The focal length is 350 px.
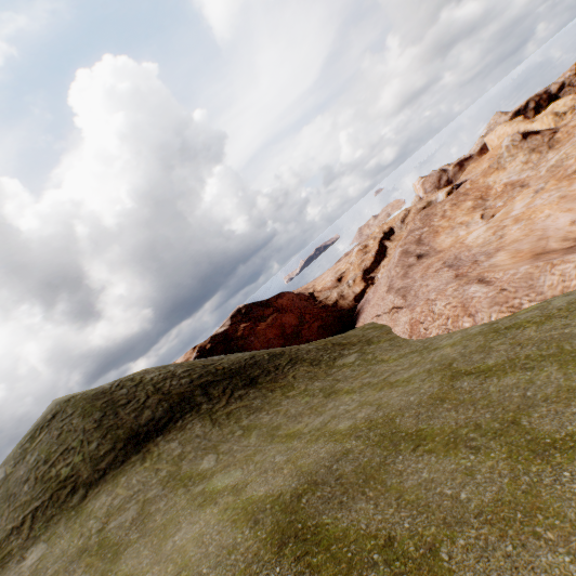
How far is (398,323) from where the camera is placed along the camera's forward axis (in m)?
20.5

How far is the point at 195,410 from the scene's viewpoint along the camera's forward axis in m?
17.3

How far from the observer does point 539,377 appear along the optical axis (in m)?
7.38

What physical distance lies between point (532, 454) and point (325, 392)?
33.3 ft

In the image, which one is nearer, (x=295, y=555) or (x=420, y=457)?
(x=295, y=555)

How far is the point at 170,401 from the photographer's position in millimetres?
18419

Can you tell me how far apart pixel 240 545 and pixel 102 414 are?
51.1ft

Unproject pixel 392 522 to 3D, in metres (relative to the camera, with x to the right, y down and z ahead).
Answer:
(1.69, 3.79, 5.29)

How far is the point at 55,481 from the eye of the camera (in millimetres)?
15490

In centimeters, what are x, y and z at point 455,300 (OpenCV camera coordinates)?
(780, 64, 1588)

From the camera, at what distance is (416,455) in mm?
6798

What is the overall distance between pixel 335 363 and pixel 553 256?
1120 centimetres

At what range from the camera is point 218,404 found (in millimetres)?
17331

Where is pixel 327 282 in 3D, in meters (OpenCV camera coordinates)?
(6.56, -0.74, 56.82)

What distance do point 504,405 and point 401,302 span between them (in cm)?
1602

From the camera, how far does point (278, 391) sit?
1738cm

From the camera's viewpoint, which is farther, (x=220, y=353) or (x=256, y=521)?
(x=220, y=353)

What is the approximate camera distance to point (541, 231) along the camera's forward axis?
56.8 feet

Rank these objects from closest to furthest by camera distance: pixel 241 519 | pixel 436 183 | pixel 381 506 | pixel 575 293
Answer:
pixel 381 506 < pixel 241 519 < pixel 575 293 < pixel 436 183

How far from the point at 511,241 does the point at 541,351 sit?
11.9 meters

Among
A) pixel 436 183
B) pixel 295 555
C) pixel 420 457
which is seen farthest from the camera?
pixel 436 183

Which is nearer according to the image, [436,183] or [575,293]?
[575,293]

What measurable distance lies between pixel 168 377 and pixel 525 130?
66237 millimetres
